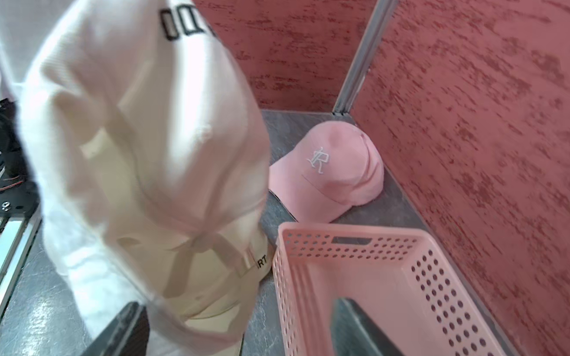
Please identify which of the spot at (9, 160) and the spot at (408, 163) is nearest the camera.
[A] the spot at (9, 160)
[B] the spot at (408, 163)
[A]
I want to know how far the spot at (334, 163) is from the spot at (184, 43).
[A] 0.272 m
[B] 0.479 m
[B]
Guess how far the spot at (390, 236) is from the lens.
[A] 0.716 m
[B] 1.024 m
[C] 1.464 m
[D] 0.500 m
[D]
depth of the spot at (374, 293)
[A] 0.507 m
[B] 0.337 m
[A]
what is distance of the spot at (410, 254) to the camera
[A] 0.257 m
[B] 0.540 m
[B]
the spot at (334, 163) further than 0.3 m from cam
[A] No
[B] Yes
[B]
